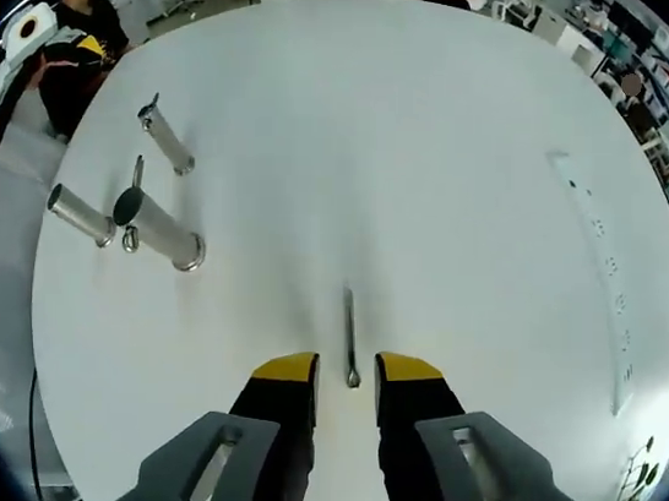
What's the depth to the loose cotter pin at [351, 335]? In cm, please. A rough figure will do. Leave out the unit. 14
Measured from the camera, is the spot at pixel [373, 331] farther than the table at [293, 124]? No
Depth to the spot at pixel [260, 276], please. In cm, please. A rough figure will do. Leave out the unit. 14
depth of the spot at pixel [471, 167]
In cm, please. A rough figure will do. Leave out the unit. 18
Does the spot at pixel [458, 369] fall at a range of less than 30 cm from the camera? Yes
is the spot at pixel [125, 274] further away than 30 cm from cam No
